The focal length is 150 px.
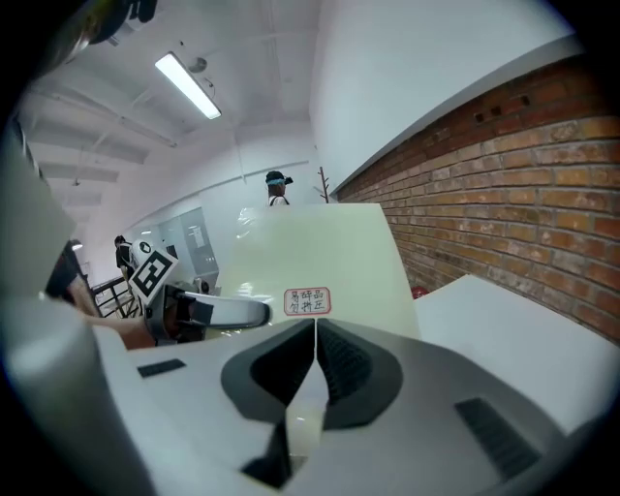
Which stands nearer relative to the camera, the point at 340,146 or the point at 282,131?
the point at 340,146

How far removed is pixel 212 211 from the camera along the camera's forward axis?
8.478ft

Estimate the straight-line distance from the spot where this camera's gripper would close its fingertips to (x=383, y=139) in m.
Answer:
0.966

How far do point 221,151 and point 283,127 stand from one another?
133.8 centimetres

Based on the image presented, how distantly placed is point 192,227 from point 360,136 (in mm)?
3512

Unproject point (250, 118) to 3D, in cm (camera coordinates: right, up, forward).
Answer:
(-124.2, 249.2, 216.8)

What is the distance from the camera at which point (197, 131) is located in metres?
2.015

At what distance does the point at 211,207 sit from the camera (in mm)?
2567

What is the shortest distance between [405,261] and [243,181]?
2902 mm

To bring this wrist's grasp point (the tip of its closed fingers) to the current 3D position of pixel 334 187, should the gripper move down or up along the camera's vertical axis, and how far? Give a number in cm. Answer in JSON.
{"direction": "up", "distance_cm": 89.0}

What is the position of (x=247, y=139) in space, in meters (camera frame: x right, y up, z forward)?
(-1.313, 2.116, 2.346)

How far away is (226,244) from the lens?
270.7cm

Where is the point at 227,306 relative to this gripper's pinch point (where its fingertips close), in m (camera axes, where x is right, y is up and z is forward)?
(-0.077, -0.006, 0.016)

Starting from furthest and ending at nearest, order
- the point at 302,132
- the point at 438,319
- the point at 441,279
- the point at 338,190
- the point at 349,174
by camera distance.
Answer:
the point at 302,132 > the point at 338,190 > the point at 349,174 > the point at 441,279 > the point at 438,319

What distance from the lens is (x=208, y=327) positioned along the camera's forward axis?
116 millimetres

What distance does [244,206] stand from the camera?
261.6 cm

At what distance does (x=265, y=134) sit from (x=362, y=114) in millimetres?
2422

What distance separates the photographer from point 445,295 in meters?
0.416

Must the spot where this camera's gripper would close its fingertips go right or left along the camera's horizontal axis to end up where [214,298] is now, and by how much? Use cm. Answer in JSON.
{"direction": "left", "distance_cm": 9.3}

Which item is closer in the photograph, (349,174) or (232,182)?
(349,174)

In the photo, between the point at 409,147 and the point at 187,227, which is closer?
the point at 409,147

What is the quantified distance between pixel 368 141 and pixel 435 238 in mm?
747

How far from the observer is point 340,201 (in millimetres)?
2399

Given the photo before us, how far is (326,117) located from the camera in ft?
4.709

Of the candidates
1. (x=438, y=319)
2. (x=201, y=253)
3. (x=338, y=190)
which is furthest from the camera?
(x=201, y=253)

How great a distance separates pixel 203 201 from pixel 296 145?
220.4cm

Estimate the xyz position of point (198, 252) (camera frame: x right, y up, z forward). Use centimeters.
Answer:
(-259.8, -14.6, 275.7)
